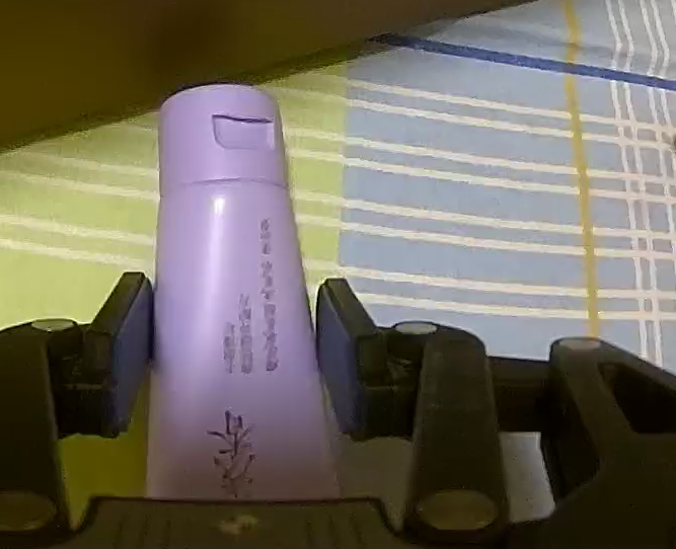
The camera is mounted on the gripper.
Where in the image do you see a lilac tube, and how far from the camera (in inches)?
<232, 278>, 6 in

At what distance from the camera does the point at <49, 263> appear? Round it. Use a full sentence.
The point at <49, 263> sits 7 in from the camera.

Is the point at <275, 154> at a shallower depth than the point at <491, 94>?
yes

